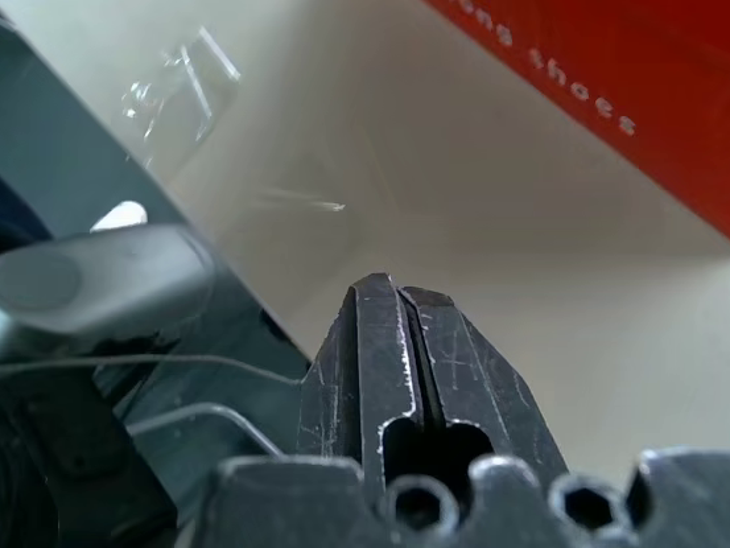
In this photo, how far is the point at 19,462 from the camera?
0.279 m

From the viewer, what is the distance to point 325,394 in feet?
0.217

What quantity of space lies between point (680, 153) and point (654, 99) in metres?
0.019

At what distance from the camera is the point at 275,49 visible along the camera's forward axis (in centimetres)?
21.2

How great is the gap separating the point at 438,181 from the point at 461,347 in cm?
11.6

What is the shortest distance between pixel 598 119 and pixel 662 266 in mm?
49

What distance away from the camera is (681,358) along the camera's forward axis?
5.72 inches

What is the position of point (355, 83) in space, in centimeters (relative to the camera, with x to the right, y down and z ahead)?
(-0.4, -7.2, 19.8)

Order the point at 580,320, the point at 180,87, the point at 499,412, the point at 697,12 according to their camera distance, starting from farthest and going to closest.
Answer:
1. the point at 180,87
2. the point at 580,320
3. the point at 697,12
4. the point at 499,412

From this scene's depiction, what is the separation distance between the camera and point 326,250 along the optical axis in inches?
7.14

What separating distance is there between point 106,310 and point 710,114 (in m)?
0.363

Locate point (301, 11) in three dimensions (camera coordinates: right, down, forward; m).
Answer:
(-0.026, -0.109, 0.214)

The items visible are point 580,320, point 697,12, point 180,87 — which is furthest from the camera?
point 180,87

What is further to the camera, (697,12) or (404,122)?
(404,122)

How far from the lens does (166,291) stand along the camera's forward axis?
39.9 cm

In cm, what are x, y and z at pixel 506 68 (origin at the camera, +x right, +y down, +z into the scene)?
(5.0, -7.3, 18.5)

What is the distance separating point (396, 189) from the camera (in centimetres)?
18.1

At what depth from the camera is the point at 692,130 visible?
5.07 inches

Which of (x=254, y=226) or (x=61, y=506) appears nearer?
(x=254, y=226)

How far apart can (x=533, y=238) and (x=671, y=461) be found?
12.1 cm

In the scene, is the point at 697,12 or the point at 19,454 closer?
the point at 697,12

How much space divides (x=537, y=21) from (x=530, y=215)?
0.186 feet

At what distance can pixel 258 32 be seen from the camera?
0.216 metres
